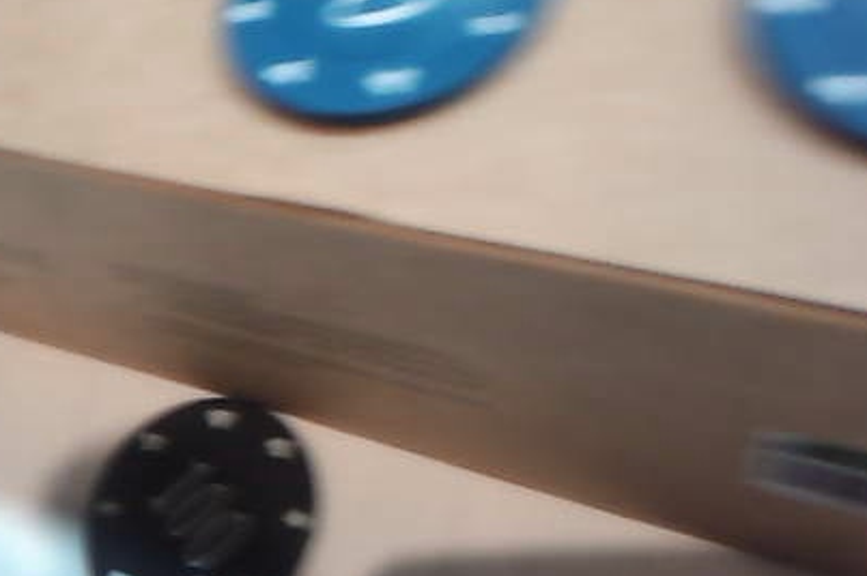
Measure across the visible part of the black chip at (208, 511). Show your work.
Physical size ≈ 3.8 cm
Opposite edges: (90, 526), (312, 499)
Size in pixels = sqrt((312 - 90)^2 + (526 - 499)^2) = 224 px
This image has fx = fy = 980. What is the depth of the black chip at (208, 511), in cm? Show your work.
Depth = focal length * physical size / size in pixels = 980 * 3.8 / 224 = 16.6 cm
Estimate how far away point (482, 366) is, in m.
0.12
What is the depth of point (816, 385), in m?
0.09
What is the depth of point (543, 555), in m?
0.14
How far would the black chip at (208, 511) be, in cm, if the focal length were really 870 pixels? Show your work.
Depth = focal length * physical size / size in pixels = 870 * 3.8 / 224 = 14.8 cm
